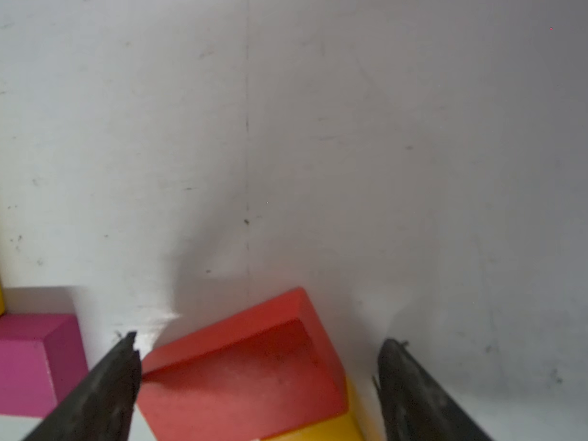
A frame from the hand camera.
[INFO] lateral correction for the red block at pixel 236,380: 0.008 m left
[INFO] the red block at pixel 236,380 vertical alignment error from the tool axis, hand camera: 0.001 m down
